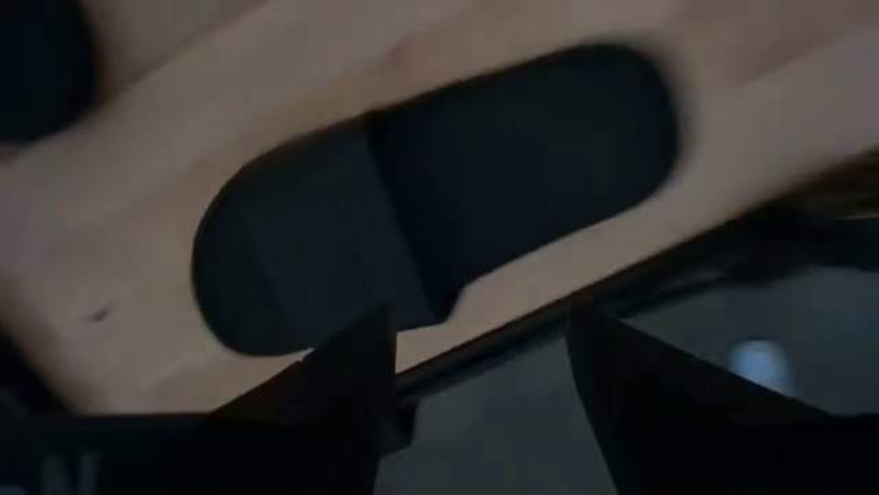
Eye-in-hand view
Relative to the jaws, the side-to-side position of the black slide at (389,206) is 3.2 cm left.
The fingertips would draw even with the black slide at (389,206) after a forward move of 8.1 cm.
